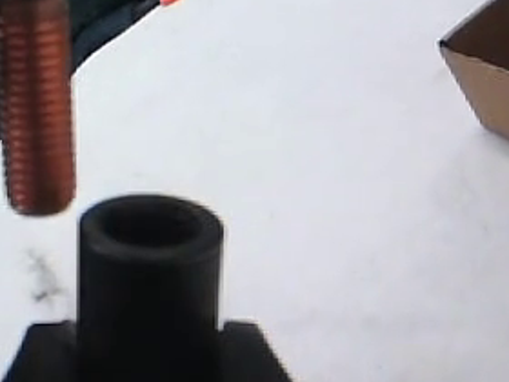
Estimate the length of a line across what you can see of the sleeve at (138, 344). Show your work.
True size ≈ 1.7 cm
Edges: (74, 342), (216, 347)
Size in the image = √((216 − 74)² + (347 − 342)²) = 142 px
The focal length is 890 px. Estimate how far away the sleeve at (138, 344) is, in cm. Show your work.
Depth = focal length × true size / size in the image = 890 × 1.7 / 142 = 10.7 cm
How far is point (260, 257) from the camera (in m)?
0.418
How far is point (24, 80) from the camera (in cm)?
10.6
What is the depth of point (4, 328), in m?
0.496
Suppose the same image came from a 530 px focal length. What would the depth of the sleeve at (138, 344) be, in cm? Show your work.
Depth = focal length × true size / size in the image = 530 × 1.7 / 142 = 6.3 cm
